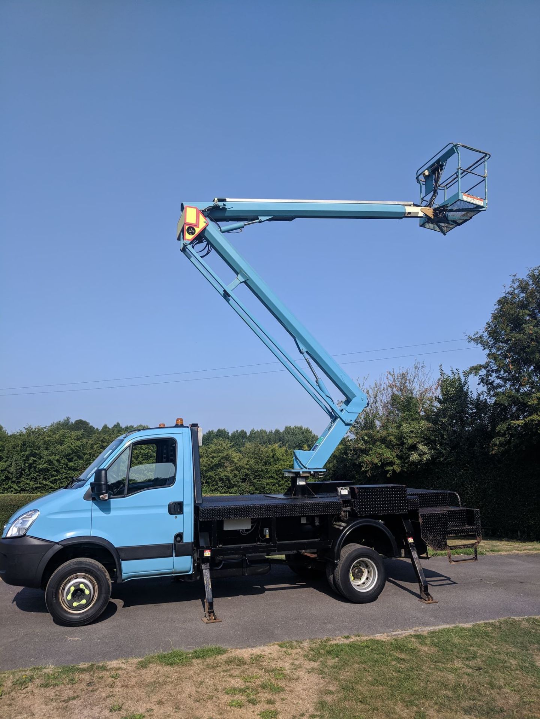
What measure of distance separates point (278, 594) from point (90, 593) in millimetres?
3027

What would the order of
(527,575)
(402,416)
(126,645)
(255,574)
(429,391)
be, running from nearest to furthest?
1. (126,645)
2. (255,574)
3. (527,575)
4. (402,416)
5. (429,391)

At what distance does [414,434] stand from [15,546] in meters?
13.0

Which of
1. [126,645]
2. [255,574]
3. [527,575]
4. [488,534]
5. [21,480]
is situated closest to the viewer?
[126,645]

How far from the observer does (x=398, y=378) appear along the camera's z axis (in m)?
35.2

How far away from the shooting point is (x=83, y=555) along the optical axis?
23.6 feet

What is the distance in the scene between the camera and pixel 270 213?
986 cm

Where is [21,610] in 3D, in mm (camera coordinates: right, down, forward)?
(-3611, 3644, 7559)

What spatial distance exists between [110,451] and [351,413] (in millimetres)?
4254

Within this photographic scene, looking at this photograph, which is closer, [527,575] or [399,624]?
[399,624]

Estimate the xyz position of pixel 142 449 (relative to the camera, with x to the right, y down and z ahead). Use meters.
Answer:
(-1.85, 1.31, 7.56)

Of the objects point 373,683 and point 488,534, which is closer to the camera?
point 373,683

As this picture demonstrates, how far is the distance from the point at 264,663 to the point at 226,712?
3.57ft

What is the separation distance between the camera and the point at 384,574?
809 cm

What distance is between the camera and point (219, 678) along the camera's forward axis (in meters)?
5.16

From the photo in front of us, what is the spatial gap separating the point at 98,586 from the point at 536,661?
529cm

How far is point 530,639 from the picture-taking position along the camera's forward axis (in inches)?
245

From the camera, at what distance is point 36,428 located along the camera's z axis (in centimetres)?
2398

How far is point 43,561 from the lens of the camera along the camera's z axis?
22.0ft

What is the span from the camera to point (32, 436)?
2319cm

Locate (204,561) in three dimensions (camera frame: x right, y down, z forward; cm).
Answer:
(-93, 288, 743)

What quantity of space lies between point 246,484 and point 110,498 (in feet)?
61.2
